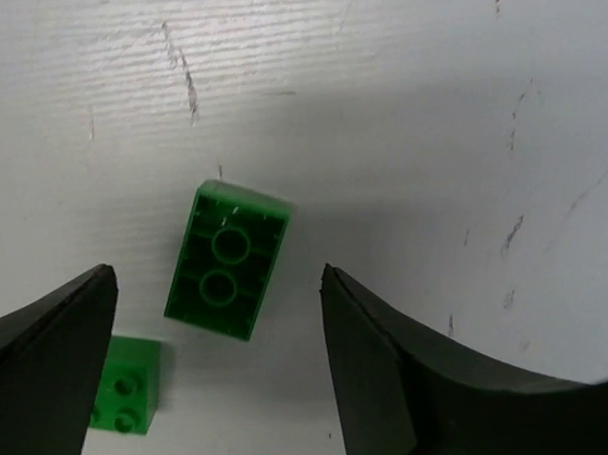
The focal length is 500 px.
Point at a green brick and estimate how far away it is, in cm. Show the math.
Location: (236, 223)
Edges: (183, 245), (271, 272)
Span in the image = √((271 − 183)² + (272 − 245)²) = 92 px
Physical span ≈ 3.1 cm
Depth = focal length × physical span ÷ span in the image = 500 × 3.1 ÷ 92 = 16.8 cm
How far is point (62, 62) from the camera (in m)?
0.18
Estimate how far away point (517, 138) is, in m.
0.17
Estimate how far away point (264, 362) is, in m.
0.20
